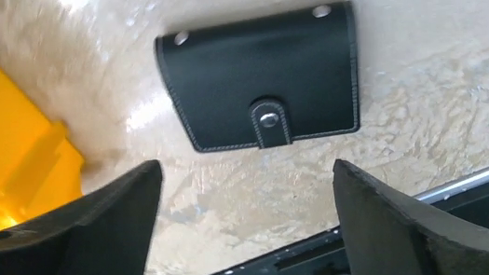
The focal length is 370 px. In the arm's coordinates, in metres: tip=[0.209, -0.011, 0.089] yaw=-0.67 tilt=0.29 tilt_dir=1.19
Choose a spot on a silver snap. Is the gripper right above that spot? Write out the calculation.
Silver snap: pixel (267, 119)
Spot straight below the gripper: (256, 92)
Error right in the image ≈ 0.007 m
Error up in the image ≈ -0.016 m
Image right, in the arm's axes = (cos(yaw), sin(yaw)) = (cos(-0.67), sin(-0.67)) = (0.784, -0.621)
Image up, in the arm's axes = (-sin(yaw), cos(yaw)) = (0.621, 0.784)
Move = error right · image right + error up · image up = 0.007 · (0.784, -0.621) + (-0.016) · (0.621, 0.784) = (-0.004, -0.017) m
Goal = tip + move = (0.209, -0.011) + (-0.004, -0.017) = (0.205, -0.028) m
Length of the move = √((-0.004)² + (-0.017)²) = 0.017 m
Lined up (within 0.02 m)? 0.017 < 0.02, so yes
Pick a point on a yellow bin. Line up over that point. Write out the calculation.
Yellow bin: pixel (13, 165)
Spot straight below the gripper: (256, 92)
Error right in the image ≈ -0.134 m
Error up in the image ≈ -0.034 m
Image right, in the arm's axes = (cos(yaw), sin(yaw)) = (cos(-0.67), sin(-0.67)) = (0.784, -0.621)
Image up, in the arm's axes = (-sin(yaw), cos(yaw)) = (0.621, 0.784)
Move = error right · image right + error up · image up = -0.134 · (0.784, -0.621) + (-0.034) · (0.621, 0.784) = (-0.126, 0.057) m
Goal = tip + move = (0.209, -0.011) + (-0.126, 0.057) = (0.083, 0.046) m
Length of the move = √((-0.126)² + 0.057²) = 0.138 m
Lined up before moving (within 0.02 m)? 0.138 ≥ 0.02, so no
